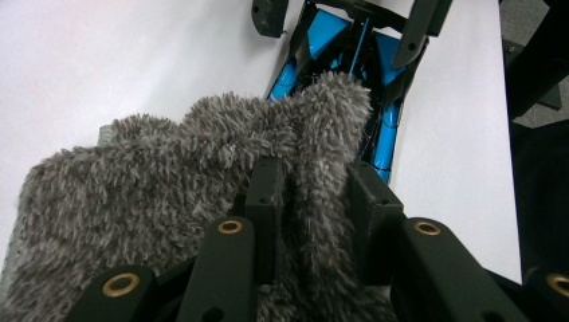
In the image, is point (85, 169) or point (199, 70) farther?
point (199, 70)

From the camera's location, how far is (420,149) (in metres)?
0.163

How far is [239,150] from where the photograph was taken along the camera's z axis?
0.099 meters

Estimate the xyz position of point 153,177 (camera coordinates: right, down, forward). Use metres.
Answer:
(-0.045, 0.006, 0.099)

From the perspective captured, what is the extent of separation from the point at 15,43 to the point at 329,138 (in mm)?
178

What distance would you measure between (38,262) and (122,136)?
0.162 feet

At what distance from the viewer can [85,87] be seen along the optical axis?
149 millimetres

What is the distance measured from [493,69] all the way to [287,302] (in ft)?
0.684

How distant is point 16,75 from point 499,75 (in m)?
0.286

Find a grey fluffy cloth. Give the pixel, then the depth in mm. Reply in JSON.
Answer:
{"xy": [133, 201], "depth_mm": 98}

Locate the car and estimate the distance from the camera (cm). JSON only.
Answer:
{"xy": [322, 40], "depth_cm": 15.1}

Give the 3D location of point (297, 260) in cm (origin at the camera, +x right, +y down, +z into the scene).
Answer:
(0.4, 3.0, 8.9)

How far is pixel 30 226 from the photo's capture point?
0.307 ft

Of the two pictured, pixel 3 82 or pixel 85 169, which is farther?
pixel 3 82

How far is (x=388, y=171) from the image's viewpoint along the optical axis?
122 millimetres

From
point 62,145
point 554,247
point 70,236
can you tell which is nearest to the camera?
point 70,236

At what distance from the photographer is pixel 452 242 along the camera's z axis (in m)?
0.063

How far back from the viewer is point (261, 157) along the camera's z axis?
0.322ft

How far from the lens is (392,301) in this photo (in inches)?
2.77
